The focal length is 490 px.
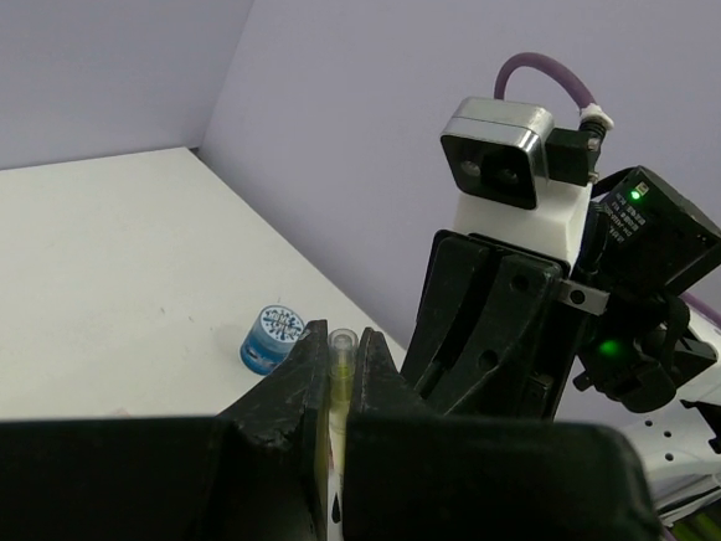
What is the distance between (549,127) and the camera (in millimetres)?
192

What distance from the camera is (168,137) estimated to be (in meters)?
0.880

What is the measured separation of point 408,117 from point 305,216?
0.264 metres

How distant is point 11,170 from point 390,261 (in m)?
0.567

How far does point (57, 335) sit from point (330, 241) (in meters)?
0.462

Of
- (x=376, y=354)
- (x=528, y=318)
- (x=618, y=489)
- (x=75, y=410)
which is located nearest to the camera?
(x=618, y=489)

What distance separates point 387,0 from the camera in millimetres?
705

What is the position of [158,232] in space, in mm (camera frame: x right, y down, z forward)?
(-300, -56, 728)

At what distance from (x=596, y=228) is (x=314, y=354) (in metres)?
0.200

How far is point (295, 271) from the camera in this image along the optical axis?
82.5cm

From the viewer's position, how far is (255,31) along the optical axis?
2.717ft

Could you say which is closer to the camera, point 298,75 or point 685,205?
point 685,205

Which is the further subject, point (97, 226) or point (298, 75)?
point (298, 75)

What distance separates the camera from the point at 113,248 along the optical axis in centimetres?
66.4

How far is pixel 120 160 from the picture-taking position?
2.644 feet

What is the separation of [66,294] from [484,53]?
615mm

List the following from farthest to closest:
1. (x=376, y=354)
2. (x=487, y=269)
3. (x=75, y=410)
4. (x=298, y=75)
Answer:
1. (x=298, y=75)
2. (x=75, y=410)
3. (x=487, y=269)
4. (x=376, y=354)

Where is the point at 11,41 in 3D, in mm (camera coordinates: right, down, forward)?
(-403, -264, 572)

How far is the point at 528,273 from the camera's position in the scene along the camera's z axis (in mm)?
194

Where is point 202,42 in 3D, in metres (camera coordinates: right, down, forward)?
(-0.253, -0.365, 0.791)

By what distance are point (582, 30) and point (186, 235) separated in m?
0.612

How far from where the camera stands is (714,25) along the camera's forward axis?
53.3 centimetres

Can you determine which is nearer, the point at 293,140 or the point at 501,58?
the point at 501,58
